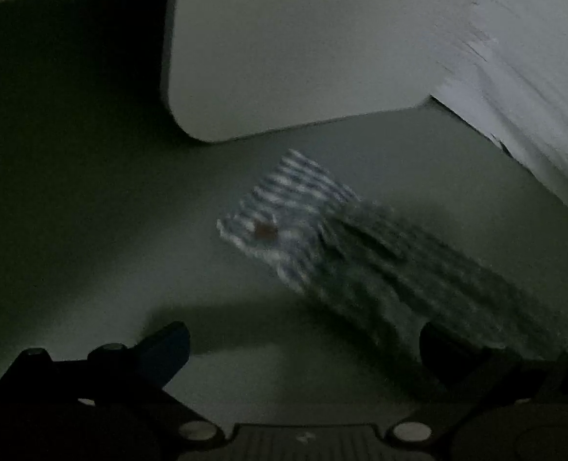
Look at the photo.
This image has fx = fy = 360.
The distance from the camera to the surface at (371,216) comes out to 23.8 cm.
The distance from the camera to the surface at (259,211) comes out to 21.7 cm.
The distance from the camera to the surface at (220,146) comes out to 25.5 cm.
The distance from the camera to the surface at (238,228) comes out to 20.5 cm.
